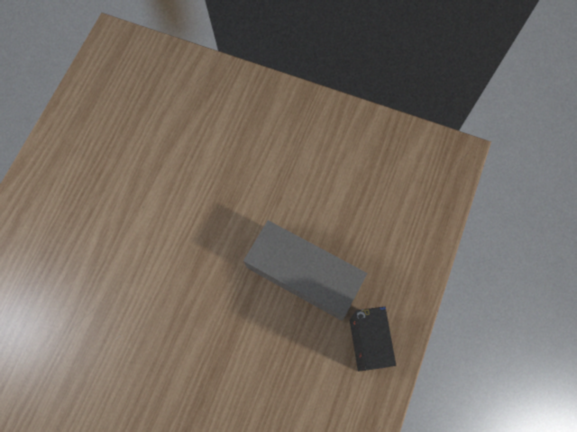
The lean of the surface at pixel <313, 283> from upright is 90°.
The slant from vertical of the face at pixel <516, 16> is 0°.
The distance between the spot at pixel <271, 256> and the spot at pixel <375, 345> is 0.154 m.
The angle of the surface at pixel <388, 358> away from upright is 90°.
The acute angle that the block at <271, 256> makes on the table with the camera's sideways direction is 29°.
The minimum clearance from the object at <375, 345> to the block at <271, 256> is 0.007 m.
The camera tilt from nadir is 17°.
